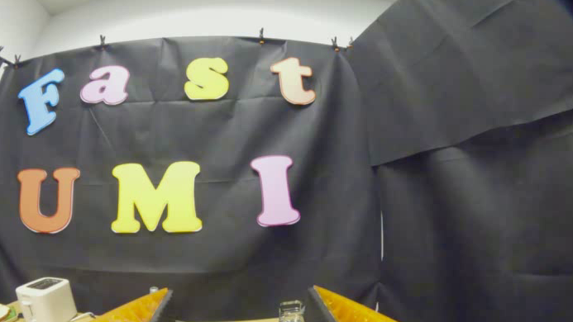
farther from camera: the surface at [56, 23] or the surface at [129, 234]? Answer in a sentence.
When the surface at [56, 23] and the surface at [129, 234] are compared by camera distance, the farther is the surface at [56, 23].
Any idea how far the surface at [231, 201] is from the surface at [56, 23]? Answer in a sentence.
The Euclidean distance from the surface at [231, 201] to the surface at [56, 23] measures 2091 millimetres.
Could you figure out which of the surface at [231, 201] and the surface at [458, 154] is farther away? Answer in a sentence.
Of the pair the surface at [231, 201] and the surface at [458, 154], the one farther out is the surface at [231, 201].
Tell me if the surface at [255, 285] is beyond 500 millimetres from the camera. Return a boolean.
true
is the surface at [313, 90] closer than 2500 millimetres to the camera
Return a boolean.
true
